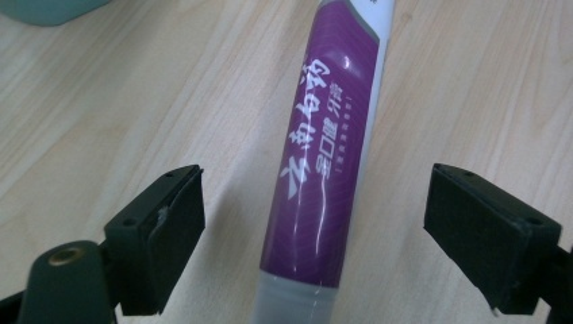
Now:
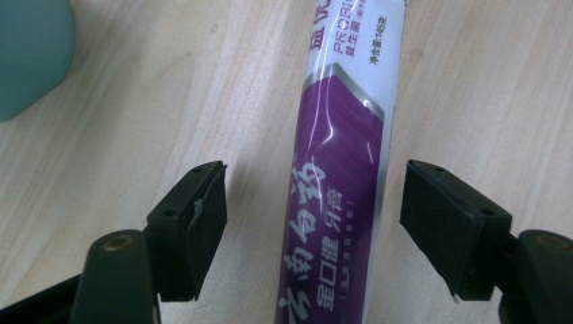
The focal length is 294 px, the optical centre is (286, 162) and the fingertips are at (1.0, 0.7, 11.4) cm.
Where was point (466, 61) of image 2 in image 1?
[447, 25]
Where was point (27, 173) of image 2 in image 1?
[63, 71]
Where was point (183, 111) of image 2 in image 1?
[210, 36]
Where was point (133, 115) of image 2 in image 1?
[166, 34]
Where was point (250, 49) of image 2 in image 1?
out of view
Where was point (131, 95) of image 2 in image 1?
[168, 19]
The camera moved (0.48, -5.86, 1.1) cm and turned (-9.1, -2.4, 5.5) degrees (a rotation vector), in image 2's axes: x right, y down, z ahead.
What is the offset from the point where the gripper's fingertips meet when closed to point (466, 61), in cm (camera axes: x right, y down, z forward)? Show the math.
Same point in image 1: (447, 25)
Lens distortion: small
Without the rotation = (447, 25) rotated by (9.1, 2.4, -5.5) degrees = (463, -60)
Shift in y = -60 − 61 = -121 px
Pixels from centre = -60 − 162 = -222 px
Depth = (focal length × move down − pixels from centre × move ahead) ÷ shift = (294 × (-5.86) − (-222) × 1.1) ÷ (-121) = (-1722.84 − (-244.2)) ÷ (-121) = -1478.64 ÷ (-121) = 12.2 cm
Right of the camera = (x − centre x) × depth ÷ focal length = (466 − 286) × 12.2 ÷ 294 = 7.5 cm
Down from the camera = (y − centre y) × depth ÷ focal length = (61 − 162) × 12.2 ÷ 294 = -4.2 cm
Offset = (right, down, depth) − fingertips = (7.5, -4.2, 12.2) − (1.0, 0.7, 11.4) = (6.5, -4.9, 0.8) cm
Between the fingers? no
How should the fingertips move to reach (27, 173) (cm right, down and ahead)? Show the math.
Same point in image 1: (63, 71)
Lens distortion: small
Without the rotation = (63, 71) rotated by (9.1, 2.4, -5.5) degrees = (60, 43)
Shift in y = 43 − 173 = -130 px
Pixels from centre = 43 − 162 = -119 px
Depth = (focal length × move down − pixels from centre × move ahead) ÷ shift = (294 × (-5.86) − (-119) × 1.1) ÷ (-130) = (-1722.84 − (-130.9)) ÷ (-130) = -1591.94 ÷ (-130) = 12.2 cm
Right of the camera ≈ -10.9 cm
Down from the camera ≈ 0.5 cm
Offset = (right, down, depth) − fingertips = (-10.9, 0.5, 12.2) − (1.0, 0.7, 11.4) = (-11.9, -0.2, 0.8) cm
Between the fingers? no
